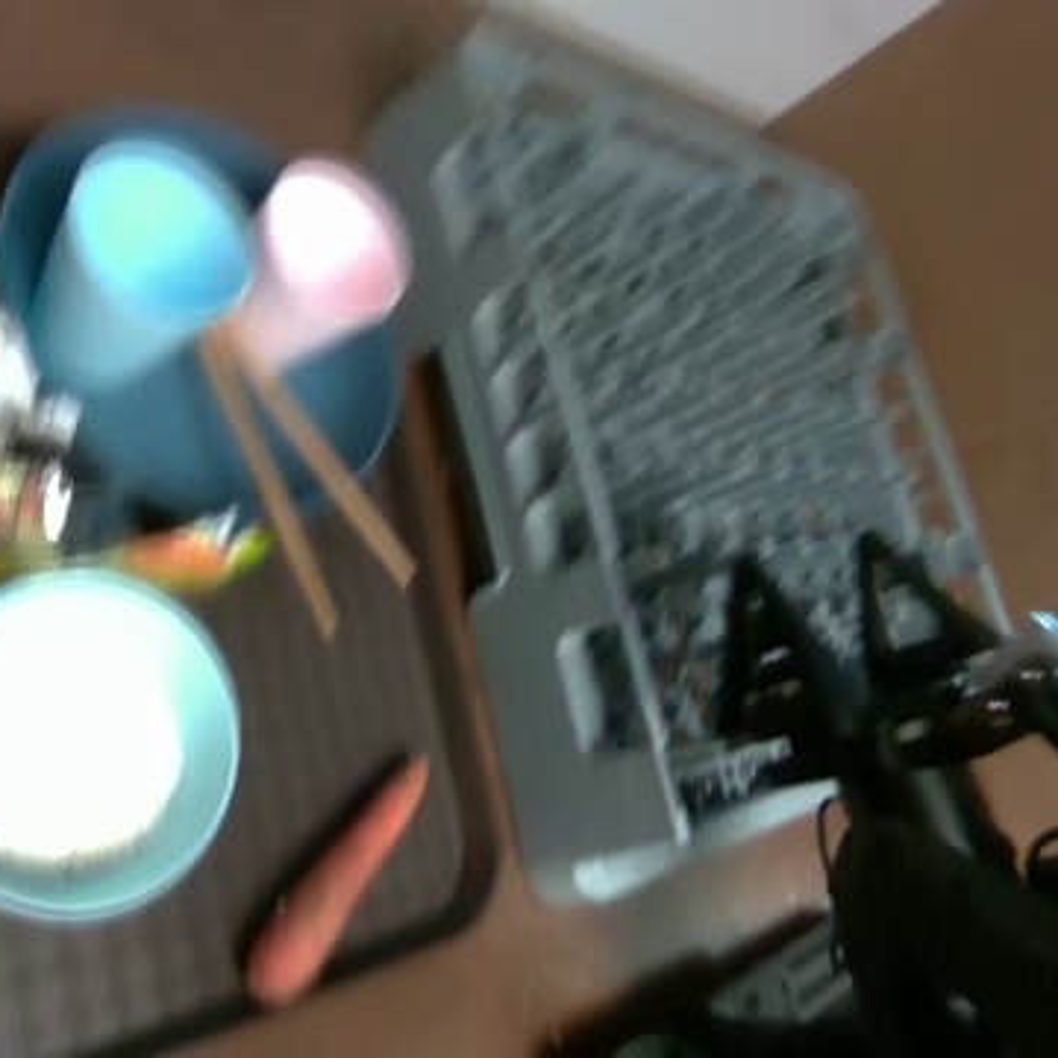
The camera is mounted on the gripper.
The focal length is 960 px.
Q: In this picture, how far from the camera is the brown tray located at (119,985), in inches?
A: 14 inches
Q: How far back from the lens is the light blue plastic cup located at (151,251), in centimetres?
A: 41 centimetres
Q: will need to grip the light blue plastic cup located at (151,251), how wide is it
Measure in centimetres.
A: 7 centimetres
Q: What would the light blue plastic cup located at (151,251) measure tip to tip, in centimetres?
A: 10 centimetres
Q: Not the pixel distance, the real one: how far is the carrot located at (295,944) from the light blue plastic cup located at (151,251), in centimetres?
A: 30 centimetres
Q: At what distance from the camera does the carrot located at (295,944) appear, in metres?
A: 0.39 metres
